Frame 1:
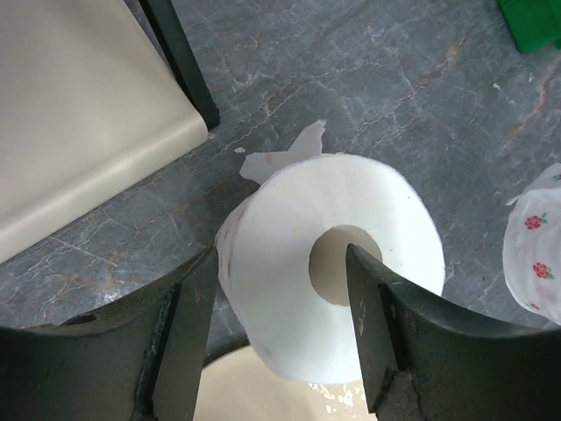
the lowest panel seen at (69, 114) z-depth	21.7 cm
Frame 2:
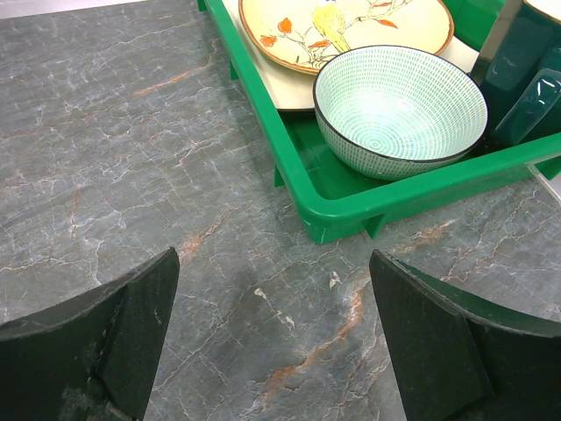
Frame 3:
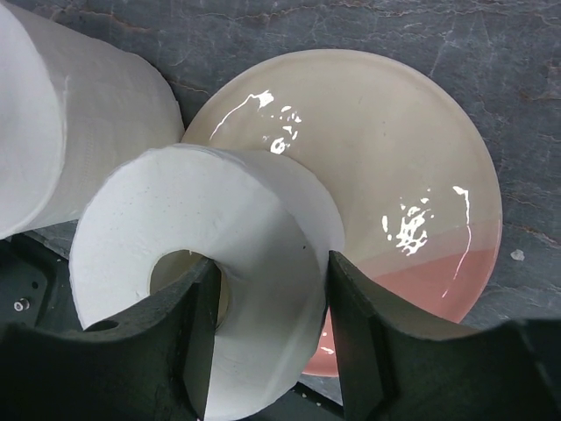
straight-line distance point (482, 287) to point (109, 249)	20.3 cm
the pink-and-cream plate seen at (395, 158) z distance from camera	20.8 cm
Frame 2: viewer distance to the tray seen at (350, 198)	17.7 cm
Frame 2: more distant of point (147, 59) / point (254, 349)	point (147, 59)
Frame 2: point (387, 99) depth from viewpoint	26.0 cm
